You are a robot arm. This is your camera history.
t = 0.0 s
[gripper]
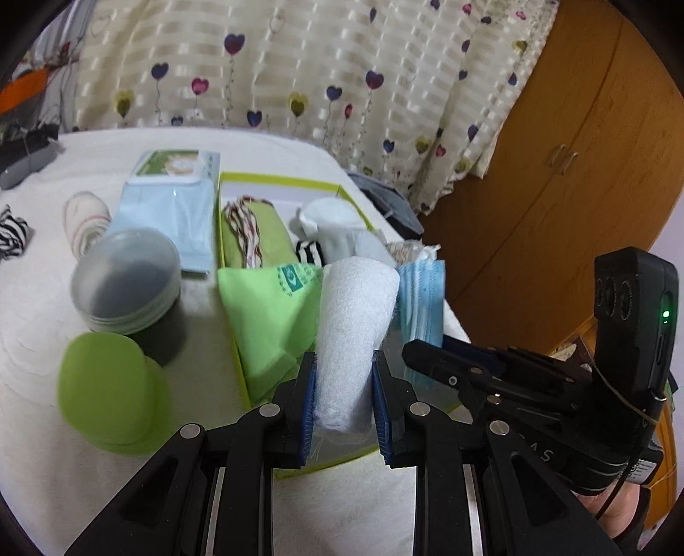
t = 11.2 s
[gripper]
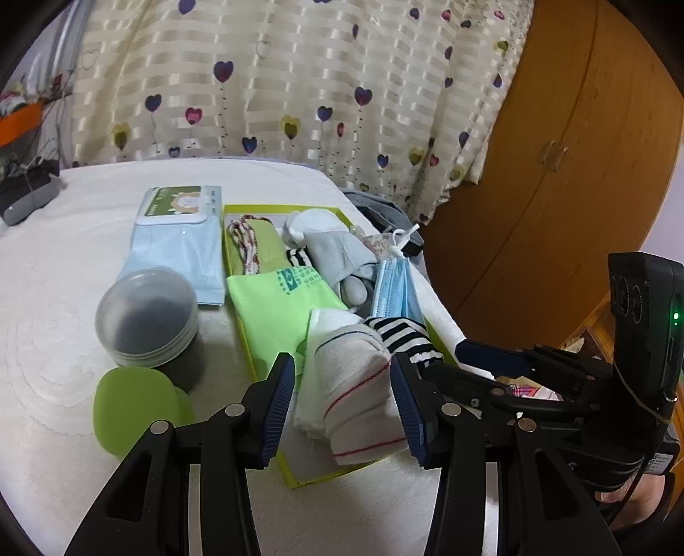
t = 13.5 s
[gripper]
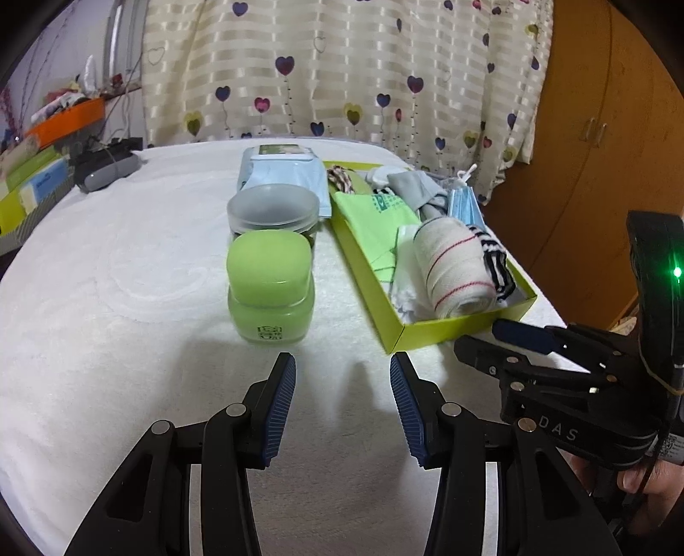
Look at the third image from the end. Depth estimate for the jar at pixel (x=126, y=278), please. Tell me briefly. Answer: 10.2 centimetres, roughly.
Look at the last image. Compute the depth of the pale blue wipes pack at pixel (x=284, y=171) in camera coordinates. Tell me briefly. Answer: Close to 22.6 centimetres.
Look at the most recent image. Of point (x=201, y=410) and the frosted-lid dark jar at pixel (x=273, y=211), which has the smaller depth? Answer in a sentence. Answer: Point (x=201, y=410) is closer.
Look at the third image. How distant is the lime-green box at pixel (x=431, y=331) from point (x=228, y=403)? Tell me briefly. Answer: About 13.2 centimetres apart.
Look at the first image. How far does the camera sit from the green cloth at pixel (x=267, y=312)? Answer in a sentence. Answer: The depth is 15.1 centimetres.
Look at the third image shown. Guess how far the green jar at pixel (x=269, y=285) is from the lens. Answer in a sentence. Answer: The green jar at pixel (x=269, y=285) sits about 12.7 centimetres away.
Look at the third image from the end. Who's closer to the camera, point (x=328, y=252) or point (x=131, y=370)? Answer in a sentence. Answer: Point (x=131, y=370) is the nearer one.
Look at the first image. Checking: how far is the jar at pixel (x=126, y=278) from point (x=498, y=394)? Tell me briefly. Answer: Somewhere around 19.1 centimetres.
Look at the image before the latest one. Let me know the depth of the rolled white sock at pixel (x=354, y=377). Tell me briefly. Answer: 12.9 centimetres, roughly.
